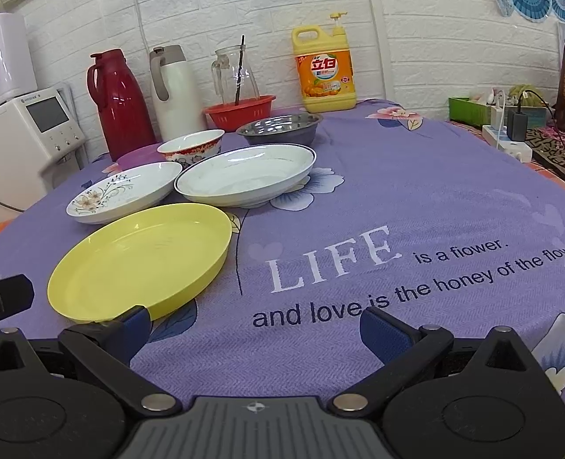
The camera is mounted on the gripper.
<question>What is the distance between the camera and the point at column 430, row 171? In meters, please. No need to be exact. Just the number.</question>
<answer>0.36</answer>
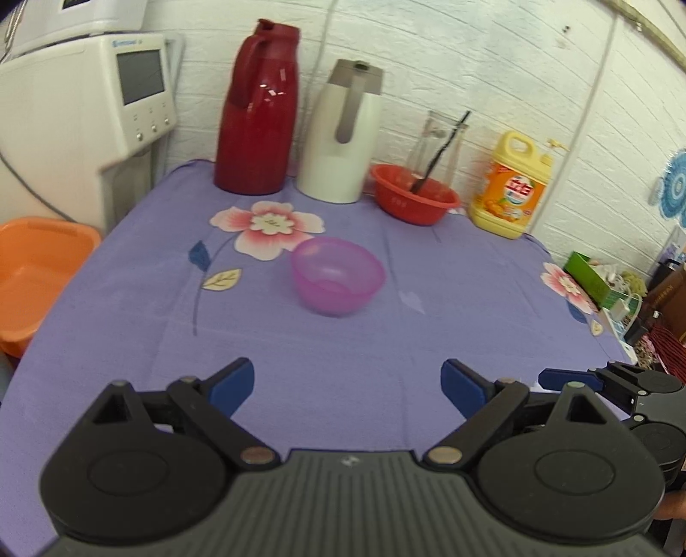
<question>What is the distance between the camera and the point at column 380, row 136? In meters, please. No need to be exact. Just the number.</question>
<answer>0.63</answer>
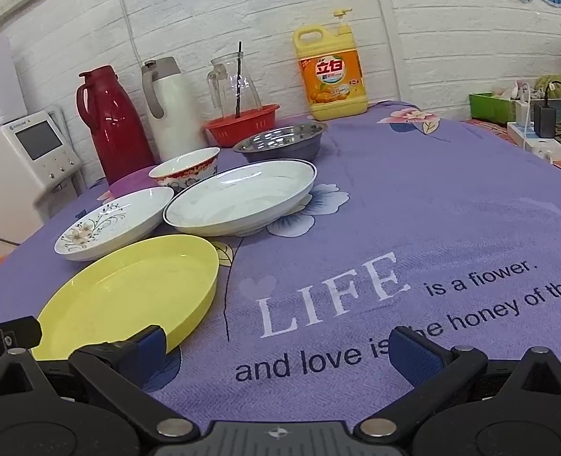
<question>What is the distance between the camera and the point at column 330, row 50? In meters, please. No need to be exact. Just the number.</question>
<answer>0.72</answer>
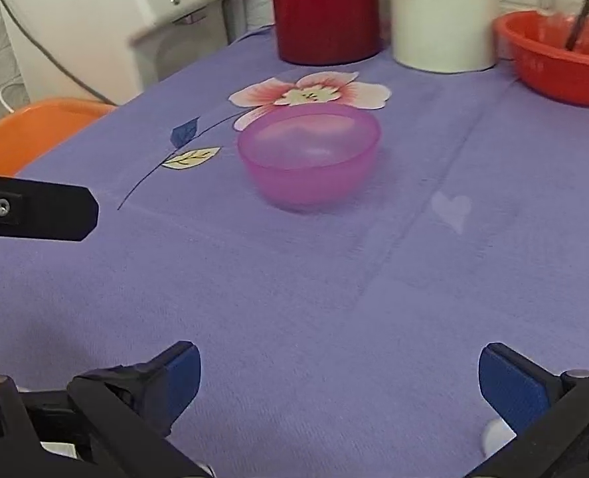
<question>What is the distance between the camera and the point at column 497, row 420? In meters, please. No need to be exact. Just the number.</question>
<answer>0.20</answer>
